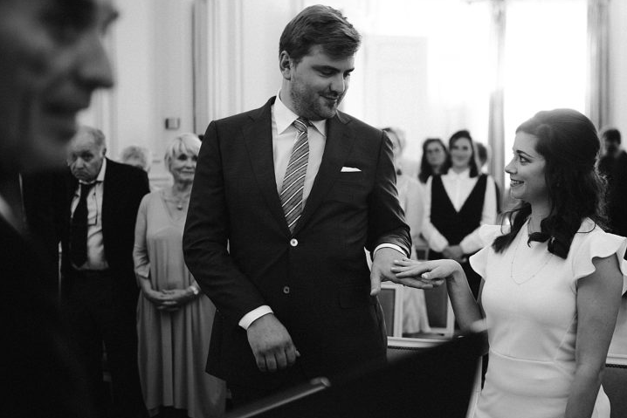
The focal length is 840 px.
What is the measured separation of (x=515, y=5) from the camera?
12.1 m

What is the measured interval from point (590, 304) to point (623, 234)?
7543mm

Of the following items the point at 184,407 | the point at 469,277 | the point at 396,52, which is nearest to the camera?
the point at 184,407

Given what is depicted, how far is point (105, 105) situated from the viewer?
627cm

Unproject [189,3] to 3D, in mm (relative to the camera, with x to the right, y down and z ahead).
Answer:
(-992, -1642, 6814)

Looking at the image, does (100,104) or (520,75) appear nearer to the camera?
(100,104)

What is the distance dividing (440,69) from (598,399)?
10736 mm

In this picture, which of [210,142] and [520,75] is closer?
[210,142]

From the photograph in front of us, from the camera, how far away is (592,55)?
11486 millimetres

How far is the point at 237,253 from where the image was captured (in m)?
2.20

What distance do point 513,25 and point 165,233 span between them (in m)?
9.11

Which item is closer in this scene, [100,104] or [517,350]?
[517,350]

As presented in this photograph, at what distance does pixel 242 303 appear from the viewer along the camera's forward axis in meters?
2.04

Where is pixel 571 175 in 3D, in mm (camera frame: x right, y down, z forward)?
(631, -81, 2057)

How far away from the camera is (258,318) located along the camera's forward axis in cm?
202

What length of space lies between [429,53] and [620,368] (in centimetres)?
1033

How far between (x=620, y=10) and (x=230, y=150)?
10511 mm

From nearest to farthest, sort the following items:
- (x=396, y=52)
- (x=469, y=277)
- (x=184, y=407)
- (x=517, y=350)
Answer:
(x=517, y=350) → (x=184, y=407) → (x=469, y=277) → (x=396, y=52)

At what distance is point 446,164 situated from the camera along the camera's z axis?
22.0 ft

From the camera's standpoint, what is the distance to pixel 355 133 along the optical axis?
2230 millimetres

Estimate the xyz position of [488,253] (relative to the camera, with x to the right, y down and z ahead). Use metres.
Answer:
(0.46, 0.12, 2.20)

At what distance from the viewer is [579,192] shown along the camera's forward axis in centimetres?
205

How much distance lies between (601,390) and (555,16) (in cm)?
1064
